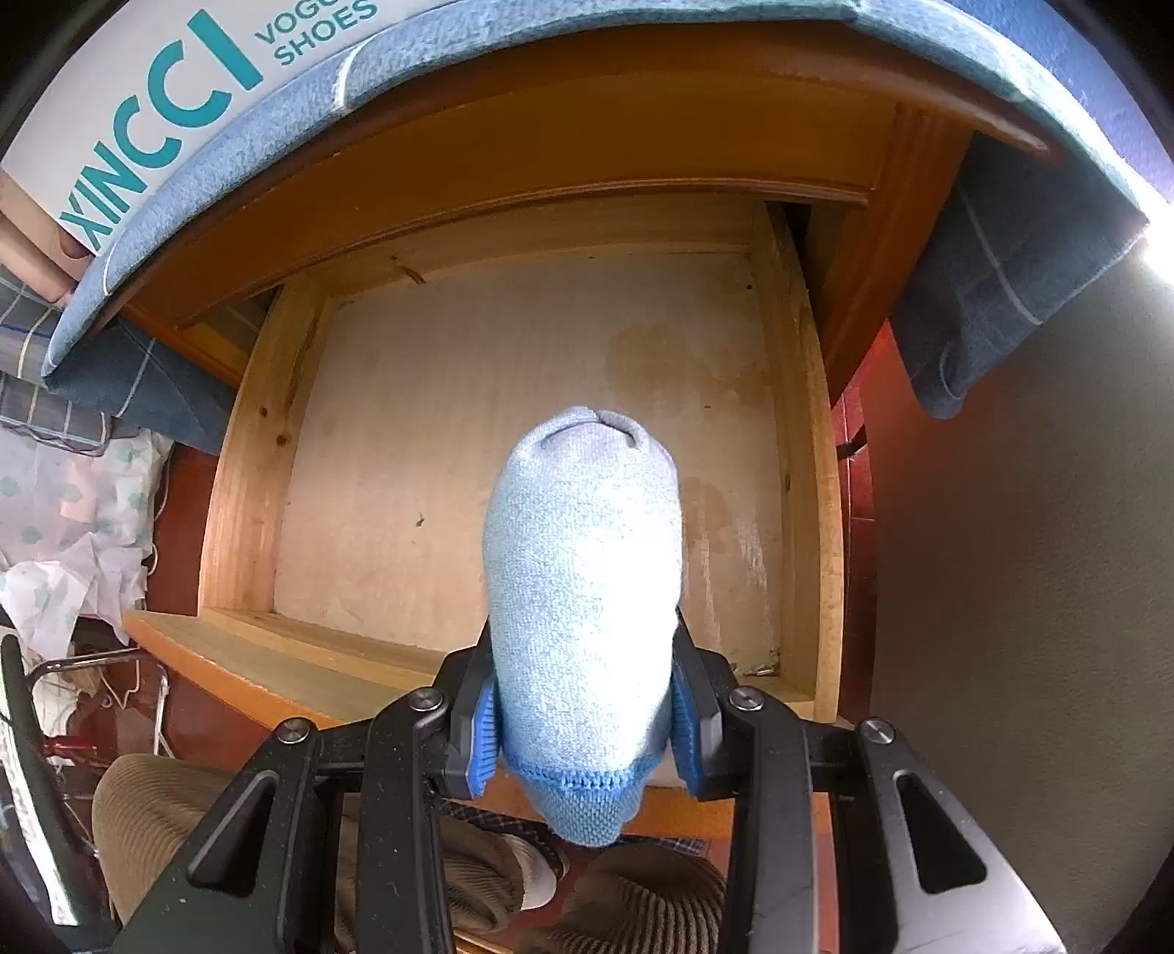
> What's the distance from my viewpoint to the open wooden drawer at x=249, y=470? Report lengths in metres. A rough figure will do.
0.26 m
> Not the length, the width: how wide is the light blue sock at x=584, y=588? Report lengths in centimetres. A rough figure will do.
4 cm
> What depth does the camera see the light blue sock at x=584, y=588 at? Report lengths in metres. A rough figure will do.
0.08 m
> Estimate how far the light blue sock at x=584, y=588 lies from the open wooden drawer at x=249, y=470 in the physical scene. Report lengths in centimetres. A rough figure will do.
30 cm
